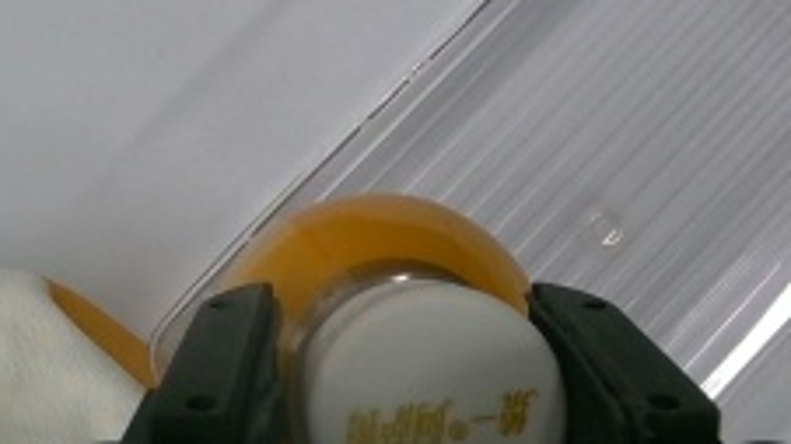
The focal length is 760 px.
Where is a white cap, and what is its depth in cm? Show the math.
Pixel: (428, 375)
Edge pixels: (303, 400), (561, 429)
Span in the image = √((561 − 303)² + (429 − 400)²) = 260 px
Actual span ≈ 3.1 cm
Depth = focal length × actual span ÷ span in the image = 760 × 3.1 ÷ 260 = 9.1 cm
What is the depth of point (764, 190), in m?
0.266
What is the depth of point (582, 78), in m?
0.259
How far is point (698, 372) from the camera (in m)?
0.265
